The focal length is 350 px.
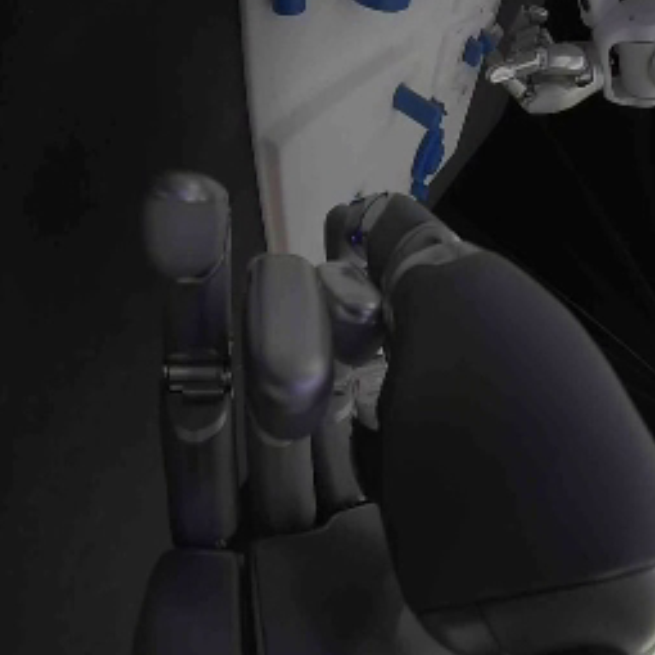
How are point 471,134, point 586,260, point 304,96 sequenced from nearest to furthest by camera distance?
point 304,96
point 471,134
point 586,260

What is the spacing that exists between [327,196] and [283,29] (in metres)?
0.098

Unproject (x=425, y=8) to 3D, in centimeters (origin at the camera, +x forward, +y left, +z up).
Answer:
(20.1, -6.0, 18.4)

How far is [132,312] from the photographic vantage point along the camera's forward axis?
0.147m

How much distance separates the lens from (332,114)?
17.6 centimetres

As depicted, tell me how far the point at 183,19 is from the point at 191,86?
2.2cm

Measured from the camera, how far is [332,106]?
6.83 inches

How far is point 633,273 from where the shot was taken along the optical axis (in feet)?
2.156

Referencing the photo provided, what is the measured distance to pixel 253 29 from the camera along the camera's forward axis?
117 millimetres

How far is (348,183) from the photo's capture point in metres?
0.233

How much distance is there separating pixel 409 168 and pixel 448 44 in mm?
112

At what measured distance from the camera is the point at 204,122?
13.1cm

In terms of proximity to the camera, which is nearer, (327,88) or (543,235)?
(327,88)

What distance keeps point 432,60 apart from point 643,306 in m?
0.879

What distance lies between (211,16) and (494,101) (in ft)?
2.077

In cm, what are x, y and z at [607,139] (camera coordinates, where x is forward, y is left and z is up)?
(59.3, -65.4, 36.5)

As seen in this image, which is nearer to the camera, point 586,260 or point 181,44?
point 181,44

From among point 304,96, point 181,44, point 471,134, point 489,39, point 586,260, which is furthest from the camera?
point 586,260

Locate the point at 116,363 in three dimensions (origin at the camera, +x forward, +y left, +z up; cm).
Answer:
(15.1, 9.8, -1.4)

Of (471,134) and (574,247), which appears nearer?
(471,134)

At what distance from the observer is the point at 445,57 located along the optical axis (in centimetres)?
27.3

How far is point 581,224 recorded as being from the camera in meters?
0.684

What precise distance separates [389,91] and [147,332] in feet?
0.623
